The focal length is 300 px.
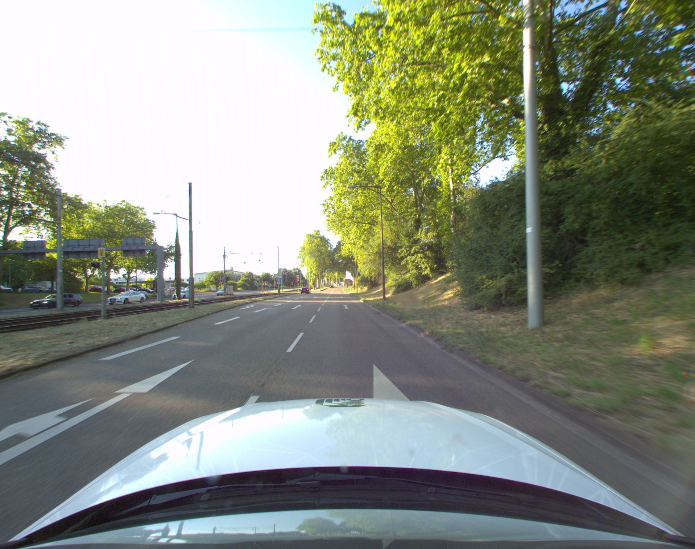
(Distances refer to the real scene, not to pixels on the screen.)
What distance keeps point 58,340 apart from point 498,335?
12.2m

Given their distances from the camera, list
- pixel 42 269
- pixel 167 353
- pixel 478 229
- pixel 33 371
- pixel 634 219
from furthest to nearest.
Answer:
1. pixel 42 269
2. pixel 478 229
3. pixel 634 219
4. pixel 167 353
5. pixel 33 371

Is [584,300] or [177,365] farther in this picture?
[584,300]

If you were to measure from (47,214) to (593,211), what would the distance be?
161ft

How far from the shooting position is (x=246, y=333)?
33.0ft

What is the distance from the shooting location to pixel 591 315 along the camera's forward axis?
7.25 m

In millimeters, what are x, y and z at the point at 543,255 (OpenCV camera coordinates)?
(5850, -559, 9262)

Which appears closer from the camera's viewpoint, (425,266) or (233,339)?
(233,339)

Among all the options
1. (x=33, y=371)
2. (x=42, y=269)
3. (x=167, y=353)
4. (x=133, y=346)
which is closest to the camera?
(x=33, y=371)

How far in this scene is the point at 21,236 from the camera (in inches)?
1546

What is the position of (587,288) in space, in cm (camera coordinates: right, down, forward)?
(675, 42, 871)

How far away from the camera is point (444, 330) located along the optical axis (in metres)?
8.98

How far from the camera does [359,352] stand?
7.02 meters

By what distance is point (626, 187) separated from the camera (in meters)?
9.01

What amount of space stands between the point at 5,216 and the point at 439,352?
46.3 metres

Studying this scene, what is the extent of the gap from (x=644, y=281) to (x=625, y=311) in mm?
1757

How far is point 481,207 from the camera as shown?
12.1m

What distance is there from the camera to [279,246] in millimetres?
49362

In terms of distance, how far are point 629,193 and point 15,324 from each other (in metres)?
23.9

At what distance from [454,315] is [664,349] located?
7068 mm

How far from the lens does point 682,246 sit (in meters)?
7.76

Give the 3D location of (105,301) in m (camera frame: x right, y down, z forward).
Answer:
(-37.41, 4.14, 44.61)

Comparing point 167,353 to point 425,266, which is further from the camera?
point 425,266
